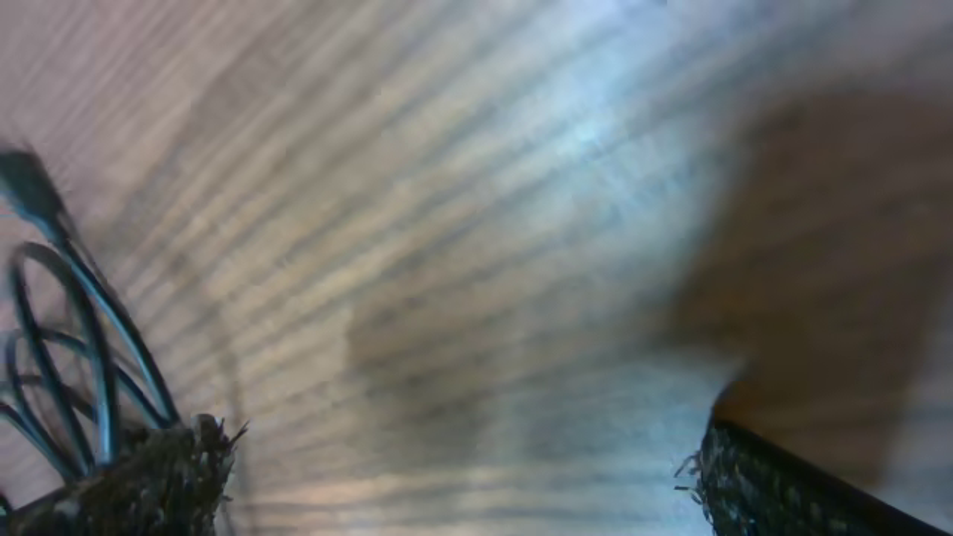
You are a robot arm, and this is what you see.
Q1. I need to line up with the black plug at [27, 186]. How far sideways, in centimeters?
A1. 16.1 cm to the left

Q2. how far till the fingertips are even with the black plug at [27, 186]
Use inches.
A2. 3.8 in

